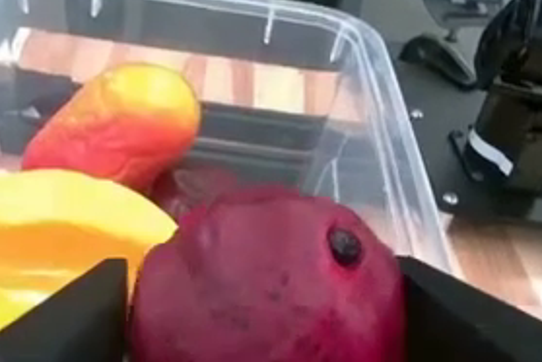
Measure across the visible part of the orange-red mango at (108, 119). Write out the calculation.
True span ~ 6.2 cm
Endpoints: (58, 110), (196, 136)
Apparent span = sqrt((196 - 58)**2 + (136 - 110)**2) = 140 px
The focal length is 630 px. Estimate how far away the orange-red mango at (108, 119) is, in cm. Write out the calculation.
Depth = focal length * true span / apparent span = 630 * 6.2 / 140 = 27.9 cm
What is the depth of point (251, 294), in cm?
8.5
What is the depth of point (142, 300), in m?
0.092
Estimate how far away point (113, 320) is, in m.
0.086
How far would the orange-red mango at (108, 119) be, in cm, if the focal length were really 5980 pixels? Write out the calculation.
Depth = focal length * true span / apparent span = 5980 * 6.2 / 140 = 264.8 cm
